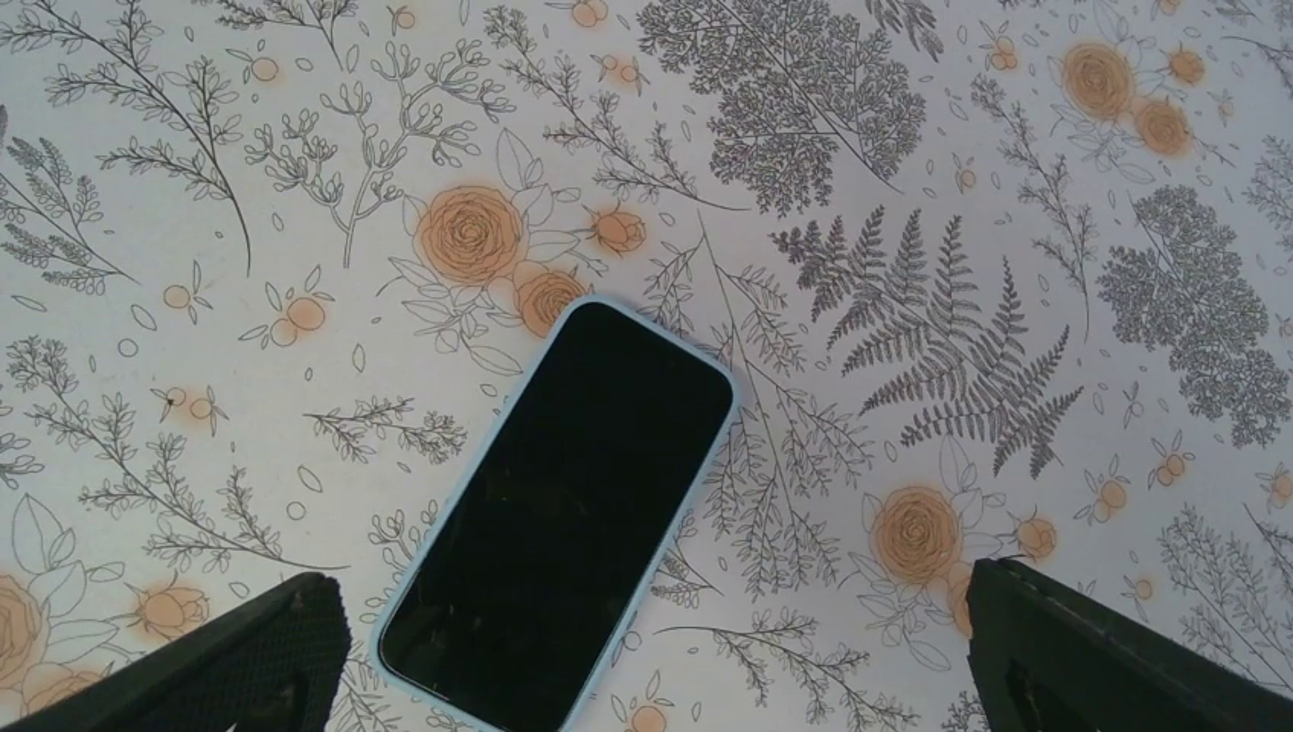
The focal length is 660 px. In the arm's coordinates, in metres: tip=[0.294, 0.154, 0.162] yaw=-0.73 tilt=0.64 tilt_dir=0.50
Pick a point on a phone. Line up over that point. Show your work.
Phone: at (526, 578)
Where the gripper would land: (570, 528)
Offset right in the picture ≈ -0.015 m
Offset up in the picture ≈ -0.018 m
Picture right, in the arm's axes = (cos(yaw), sin(yaw)) = (cos(-0.73), sin(-0.73)) = (0.745, -0.667)
Picture up, in the arm's axes = (-sin(yaw), cos(yaw)) = (0.667, 0.745)
Move = offset right * picture right + offset up * picture up = -0.015 * (0.745, -0.667) + (-0.018) * (0.667, 0.745) = (-0.023, -0.003) m
Goal = tip + move = (0.294, 0.154) + (-0.023, -0.003) = (0.271, 0.151) m
Distance to move = sqrt((-0.023)^2 + (-0.003)^2) = 0.023 m
Lined up to begin with (within 0.02 m)? 0.023 >= 0.02, so no
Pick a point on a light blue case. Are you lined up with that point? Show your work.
Light blue case: at (392, 677)
Where the gripper would land: (570, 528)
Offset right in the picture ≈ -0.059 m
Offset up in the picture ≈ -0.049 m
Picture right, in the arm's axes = (cos(yaw), sin(yaw)) = (cos(-0.73), sin(-0.73)) = (0.745, -0.667)
Picture up, in the arm's axes = (-sin(yaw), cos(yaw)) = (0.667, 0.745)
Move = offset right * picture right + offset up * picture up = -0.059 * (0.745, -0.667) + (-0.049) * (0.667, 0.745) = (-0.077, 0.003) m
Goal = tip + move = (0.294, 0.154) + (-0.077, 0.003) = (0.217, 0.157) m
Distance to move = sqrt((-0.077)^2 + 0.003^2) = 0.077 m
Lined up (within 0.02 m)? 0.077 >= 0.02, so no
